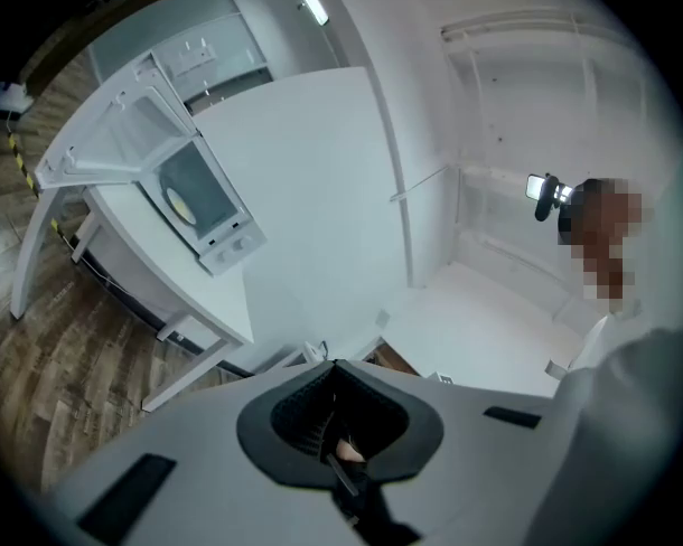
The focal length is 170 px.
Q: how far away is the surface at [395, 298] from the camera in this shot
[m] Format: JSON
A: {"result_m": 2.16}
Q: depth from camera for the surface at [261, 330]
[m] Format: JSON
A: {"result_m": 1.27}
Q: Determine the distance from the surface at [261, 330] to the surface at [479, 349]. [m] Format: JSON
A: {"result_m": 2.34}
Q: How far is the surface at [291, 172] from me, looking through this camera in m? Format: JSON
A: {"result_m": 0.91}
Q: Based on this photo, what's the distance between the surface at [270, 349] and the surface at [395, 298] in m? Format: JSON
A: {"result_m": 1.61}
Q: Which is closer to where the photo was taken from, the surface at [287, 194] or the surface at [403, 286]? Format: JSON
A: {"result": "surface at [287, 194]"}
Q: What's the camera's distance to the surface at [270, 349] in m? Format: JSON
A: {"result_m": 1.41}
Q: Give the depth of the surface at [479, 349] relative to the camera. [m] Format: JSON
A: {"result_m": 1.57}
